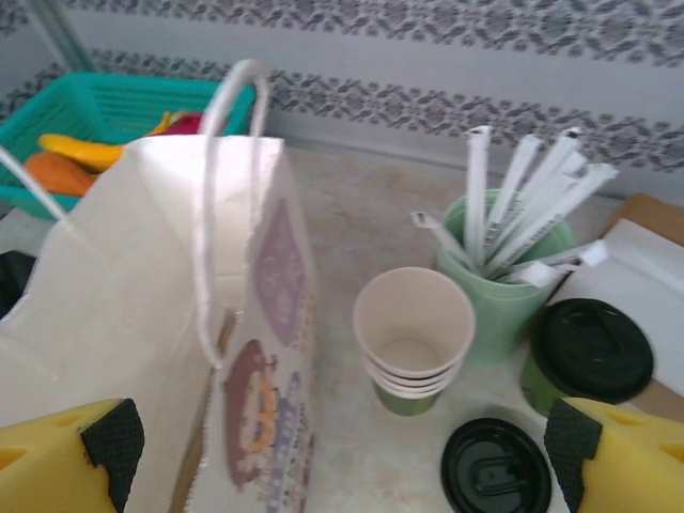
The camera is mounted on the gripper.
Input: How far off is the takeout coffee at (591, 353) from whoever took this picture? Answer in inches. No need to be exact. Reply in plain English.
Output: Along the camera's viewing axis, the takeout coffee at (591, 353) is 12 inches out.
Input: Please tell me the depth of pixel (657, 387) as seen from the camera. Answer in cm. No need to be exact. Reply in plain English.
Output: Pixel (657, 387) is at a depth of 37 centimetres.
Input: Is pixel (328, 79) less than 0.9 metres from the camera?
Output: yes
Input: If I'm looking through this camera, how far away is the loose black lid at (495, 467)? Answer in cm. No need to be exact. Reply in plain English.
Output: The estimated depth of the loose black lid at (495, 467) from the camera is 37 centimetres.
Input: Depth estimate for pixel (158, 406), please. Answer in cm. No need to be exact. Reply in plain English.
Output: From where the picture was taken, pixel (158, 406) is about 34 centimetres away.
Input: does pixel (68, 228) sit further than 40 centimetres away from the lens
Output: no
